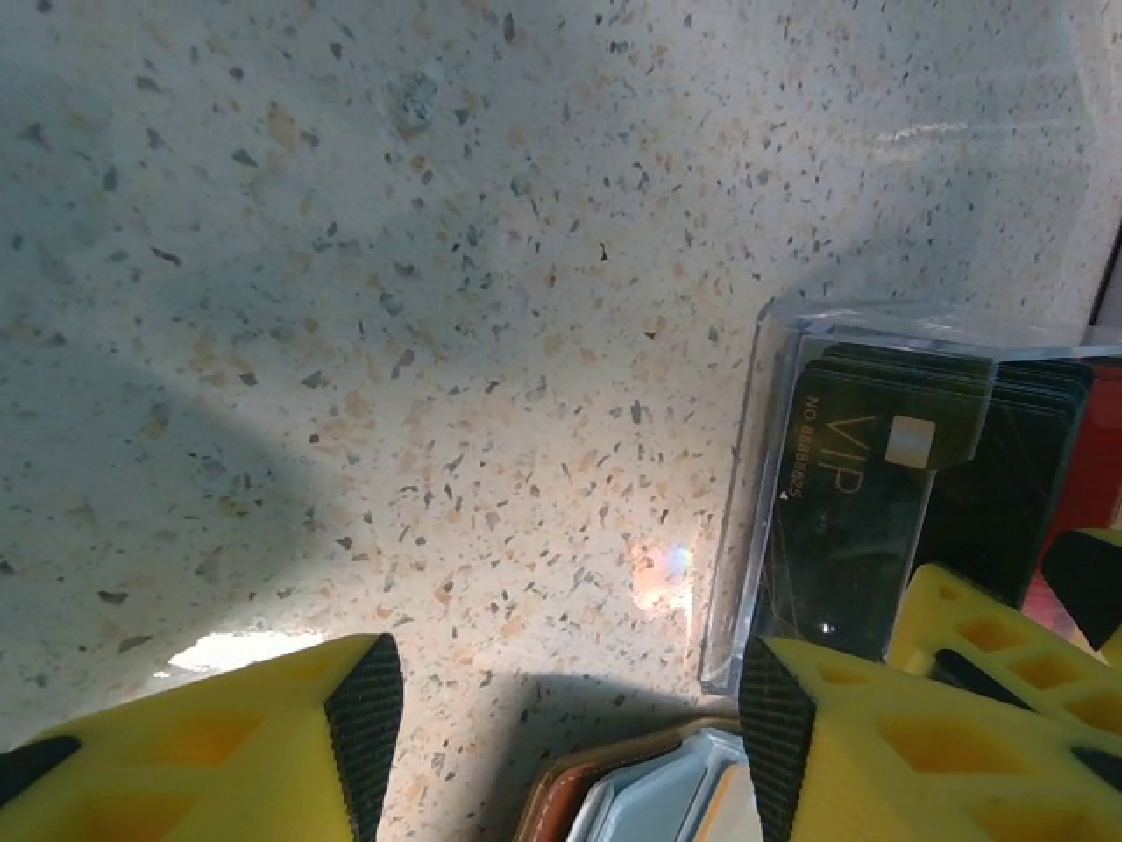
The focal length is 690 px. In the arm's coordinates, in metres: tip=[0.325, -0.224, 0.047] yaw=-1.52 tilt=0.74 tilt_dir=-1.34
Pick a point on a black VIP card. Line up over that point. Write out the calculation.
Black VIP card: at (859, 493)
Where the gripper would land: (433, 564)
Error right in the image ≈ 0.093 m
Error up in the image ≈ -0.006 m (measured parallel to the ground, though from here the point appears above the landing spot)
Image right, in the arm's axes = (cos(yaw), sin(yaw)) = (cos(-1.52), sin(-1.52)) = (0.051, -0.999)
Image up, in the arm's axes = (-sin(yaw), cos(yaw)) = (0.999, 0.051)
Move = error right × image right + error up × image up = 0.093 × (0.051, -0.999) + (-0.006) × (0.999, 0.051) = (-0.001, -0.093) m
New position = tip + move = (0.325, -0.224) + (-0.001, -0.093) = (0.324, -0.317) m
Length of the move = √((-0.001)² + (-0.093)²) = 0.093 m
Already lined up (within 0.02 m)? 0.093 ≥ 0.02, so no
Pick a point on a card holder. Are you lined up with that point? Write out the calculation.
Card holder: at (614, 809)
Where the gripper would land: (433, 564)
Error right in the image ≈ 0.026 m
Error up in the image ≈ -0.061 m
Image right, in the arm's axes = (cos(yaw), sin(yaw)) = (cos(-1.52), sin(-1.52)) = (0.051, -0.999)
Image up, in the arm's axes = (-sin(yaw), cos(yaw)) = (0.999, 0.051)
Move = error right × image right + error up × image up = 0.026 × (0.051, -0.999) + (-0.061) × (0.999, 0.051) = (-0.060, -0.029) m
New position = tip + move = (0.325, -0.224) + (-0.060, -0.029) = (0.265, -0.253) m
Length of the move = √((-0.060)² + (-0.029)²) = 0.067 m
Lined up (within 0.02 m)? 0.067 ≥ 0.02, so no
